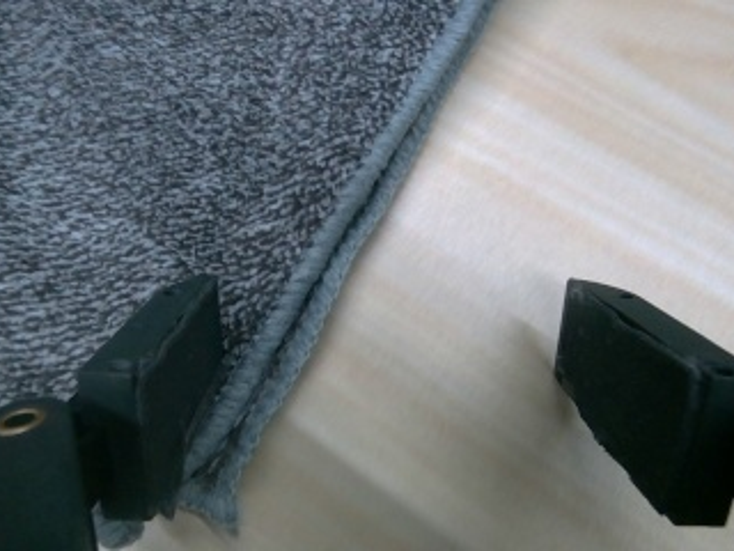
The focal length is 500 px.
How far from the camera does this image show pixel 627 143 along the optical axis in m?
0.13

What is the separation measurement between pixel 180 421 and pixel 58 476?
2.2 centimetres

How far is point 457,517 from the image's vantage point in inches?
3.90

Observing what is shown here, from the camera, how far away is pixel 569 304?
0.09 metres

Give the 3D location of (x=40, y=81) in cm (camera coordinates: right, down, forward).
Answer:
(-8.2, -4.9, 12.1)

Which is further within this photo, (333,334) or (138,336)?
(333,334)

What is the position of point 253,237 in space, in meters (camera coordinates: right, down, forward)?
(-0.026, -0.009, 0.113)

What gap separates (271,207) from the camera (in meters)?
0.12

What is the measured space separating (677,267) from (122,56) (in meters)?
0.14

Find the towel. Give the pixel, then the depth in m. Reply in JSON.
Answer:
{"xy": [92, 173], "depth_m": 0.109}

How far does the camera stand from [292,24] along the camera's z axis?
0.13 meters

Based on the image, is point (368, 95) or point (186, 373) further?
point (368, 95)

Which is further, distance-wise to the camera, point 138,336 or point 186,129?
point 186,129

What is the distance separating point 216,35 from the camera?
0.12 metres

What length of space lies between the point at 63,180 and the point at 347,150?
2.59 inches

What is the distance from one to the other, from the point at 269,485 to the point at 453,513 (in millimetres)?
37

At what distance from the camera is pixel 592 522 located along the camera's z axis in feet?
0.33

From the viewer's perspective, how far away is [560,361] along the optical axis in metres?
0.11
